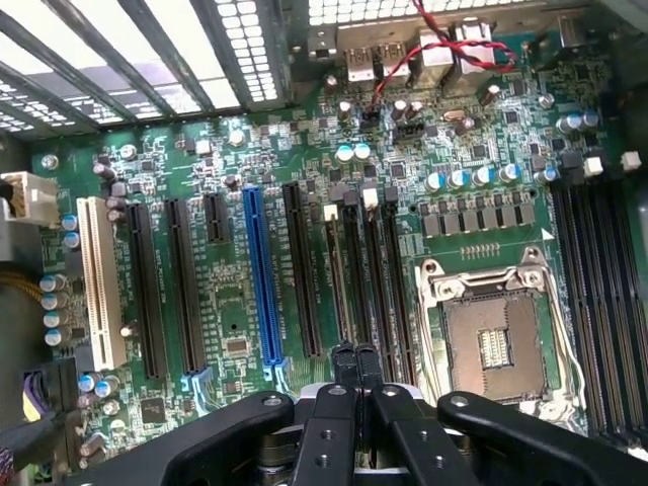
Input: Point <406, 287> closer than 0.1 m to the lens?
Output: no
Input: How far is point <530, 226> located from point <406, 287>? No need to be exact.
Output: 0.08 m
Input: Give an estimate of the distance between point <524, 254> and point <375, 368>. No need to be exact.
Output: 0.12 m
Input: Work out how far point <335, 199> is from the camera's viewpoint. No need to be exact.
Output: 0.21 m
